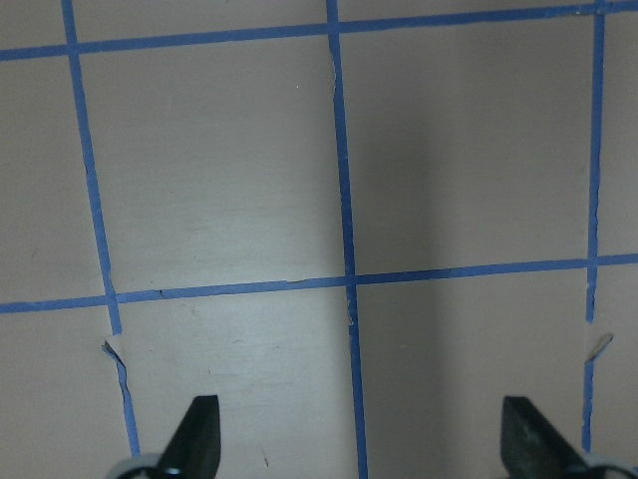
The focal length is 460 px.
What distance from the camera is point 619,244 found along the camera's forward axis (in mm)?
458

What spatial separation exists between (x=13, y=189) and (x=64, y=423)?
0.823ft

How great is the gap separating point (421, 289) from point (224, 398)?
23.5 cm

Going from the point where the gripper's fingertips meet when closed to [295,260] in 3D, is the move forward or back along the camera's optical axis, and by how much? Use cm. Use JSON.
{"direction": "forward", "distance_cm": 30.0}

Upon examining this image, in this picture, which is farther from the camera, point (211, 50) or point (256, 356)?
point (256, 356)

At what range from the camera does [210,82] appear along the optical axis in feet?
1.409

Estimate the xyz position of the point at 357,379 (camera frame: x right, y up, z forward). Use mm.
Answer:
(36, -148, 483)

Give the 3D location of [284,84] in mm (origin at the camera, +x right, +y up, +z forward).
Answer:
(-36, 144, 430)

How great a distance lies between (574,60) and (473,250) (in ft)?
0.654

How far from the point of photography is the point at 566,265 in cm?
46.1

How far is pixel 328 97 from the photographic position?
0.432 metres

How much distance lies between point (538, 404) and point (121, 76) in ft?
1.749

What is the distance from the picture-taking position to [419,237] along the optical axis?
456 millimetres

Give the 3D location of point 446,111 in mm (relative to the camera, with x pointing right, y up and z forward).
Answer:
(116, 120, 435)

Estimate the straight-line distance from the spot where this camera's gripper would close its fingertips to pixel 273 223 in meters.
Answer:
0.308

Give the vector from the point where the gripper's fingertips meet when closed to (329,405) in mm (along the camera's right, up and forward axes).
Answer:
(-5, -118, 328)

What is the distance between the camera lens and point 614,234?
456mm

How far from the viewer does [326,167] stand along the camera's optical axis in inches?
17.46

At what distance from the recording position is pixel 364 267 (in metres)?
0.462

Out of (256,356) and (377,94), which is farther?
(256,356)

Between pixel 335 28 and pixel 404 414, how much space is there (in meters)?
0.393

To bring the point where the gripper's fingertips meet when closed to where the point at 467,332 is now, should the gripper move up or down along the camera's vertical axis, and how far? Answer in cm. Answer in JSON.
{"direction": "down", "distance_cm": 3.8}

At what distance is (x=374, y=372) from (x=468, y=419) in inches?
4.51

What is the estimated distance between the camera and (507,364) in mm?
480

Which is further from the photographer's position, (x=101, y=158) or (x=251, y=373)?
(x=251, y=373)
